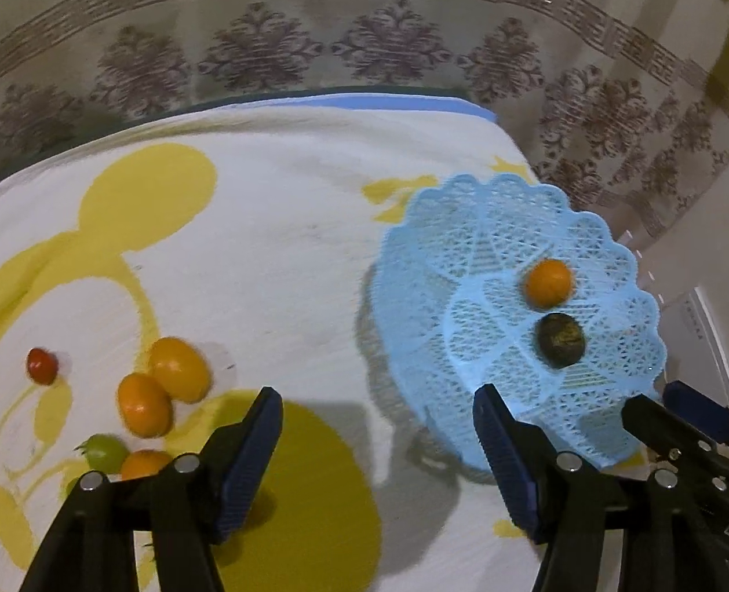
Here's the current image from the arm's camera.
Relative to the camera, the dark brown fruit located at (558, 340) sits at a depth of 21.9 cm.
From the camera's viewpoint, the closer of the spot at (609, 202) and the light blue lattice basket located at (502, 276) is the light blue lattice basket located at (502, 276).
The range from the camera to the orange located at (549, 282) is 22.9 cm.
